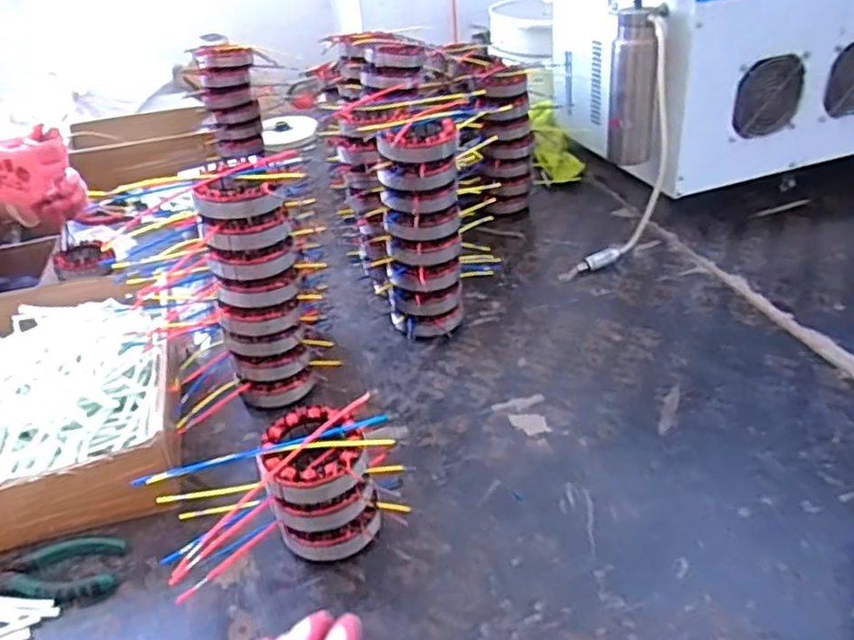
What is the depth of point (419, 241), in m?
0.734
